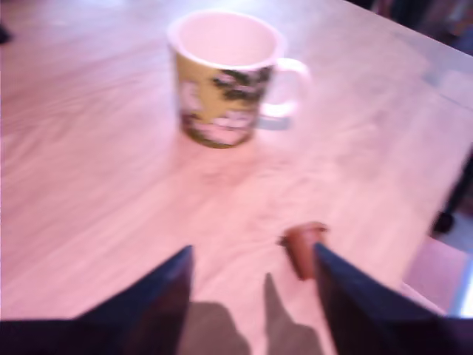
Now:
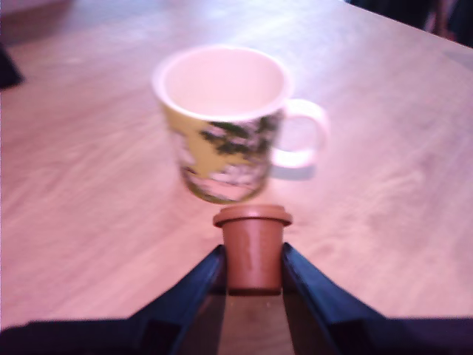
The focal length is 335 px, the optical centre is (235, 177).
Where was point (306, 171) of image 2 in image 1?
[285, 124]
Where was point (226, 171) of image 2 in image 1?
[227, 116]
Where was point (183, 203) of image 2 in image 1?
[184, 147]
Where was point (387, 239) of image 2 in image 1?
[350, 173]
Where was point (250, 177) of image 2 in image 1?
[246, 122]
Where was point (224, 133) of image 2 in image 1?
[232, 80]
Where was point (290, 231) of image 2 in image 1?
[275, 168]
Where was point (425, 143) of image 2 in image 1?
[377, 103]
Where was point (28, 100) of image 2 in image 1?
[21, 58]
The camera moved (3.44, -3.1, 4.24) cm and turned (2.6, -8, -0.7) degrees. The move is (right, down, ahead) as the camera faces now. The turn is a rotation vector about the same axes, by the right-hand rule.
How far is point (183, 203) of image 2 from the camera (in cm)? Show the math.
Same point in image 1: (184, 147)
Lens distortion: small
With the camera's turn undone = (184, 147) rotated by (-2.6, 8, 0.7) degrees = (232, 162)
Shift in x = 232 − 183 = 49 px
Pixels from centre = 232 − 235 = -3 px
Depth = (focal length × move right − pixels from centre × move ahead) / shift = (335 × 3.44 − (-3) × 4.24) / 49 = (1152.4 − (-12.72)) / 49 = 1165.12 / 49 = 23.8 cm
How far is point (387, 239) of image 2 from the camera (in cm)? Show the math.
Same point in image 1: (350, 173)
Lens distortion: small
With the camera's turn undone = (350, 173) rotated by (-2.6, 8, 0.7) degrees = (405, 190)
Shift in y = 190 − 239 = -49 px
Pixels from centre = 190 − 177 = 13 px
Depth = (focal length × move down − pixels from centre × move ahead) / shift = (335 × (-3.1) − 13 × 4.24) / (-49) = (-1038.5 − 55.12) / (-49) = -1093.62 / (-49) = 22.3 cm
